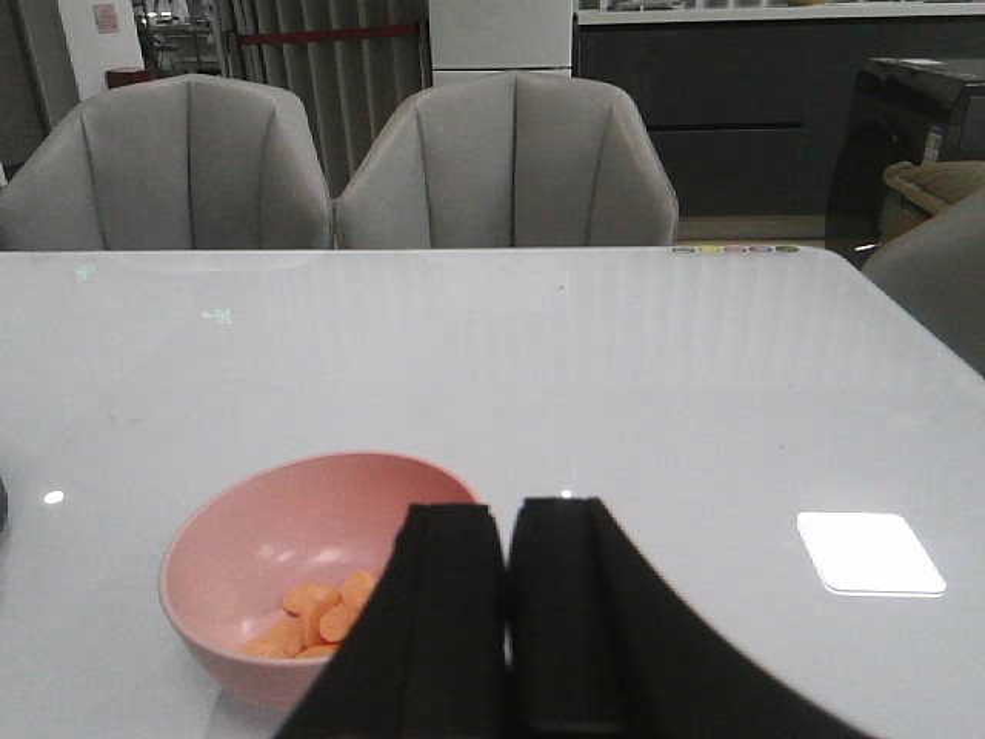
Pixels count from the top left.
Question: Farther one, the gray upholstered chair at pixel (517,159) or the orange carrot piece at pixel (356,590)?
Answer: gray upholstered chair

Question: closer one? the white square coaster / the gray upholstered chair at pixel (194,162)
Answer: white square coaster

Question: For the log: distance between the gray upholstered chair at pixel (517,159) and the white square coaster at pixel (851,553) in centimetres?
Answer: 88.1

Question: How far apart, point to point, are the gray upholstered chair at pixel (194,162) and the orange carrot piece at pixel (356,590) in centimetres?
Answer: 102.2

